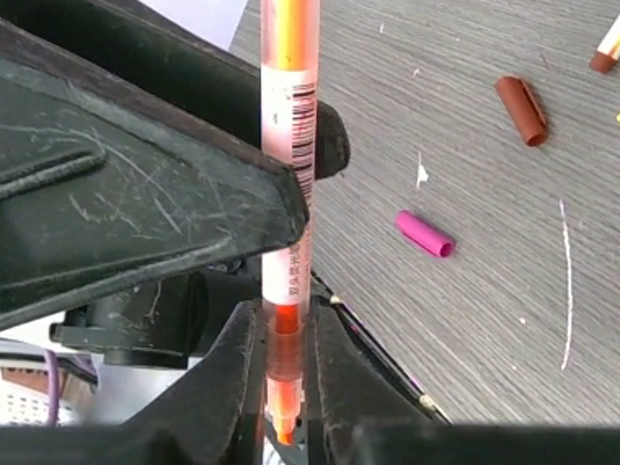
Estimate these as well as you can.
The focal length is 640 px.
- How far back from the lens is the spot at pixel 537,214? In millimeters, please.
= 317
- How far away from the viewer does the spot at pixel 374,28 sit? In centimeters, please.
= 45.2
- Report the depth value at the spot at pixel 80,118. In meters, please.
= 0.106
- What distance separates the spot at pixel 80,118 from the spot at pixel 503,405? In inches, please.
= 10.5
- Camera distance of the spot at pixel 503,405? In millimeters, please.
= 312
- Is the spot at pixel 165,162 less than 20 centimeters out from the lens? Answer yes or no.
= yes
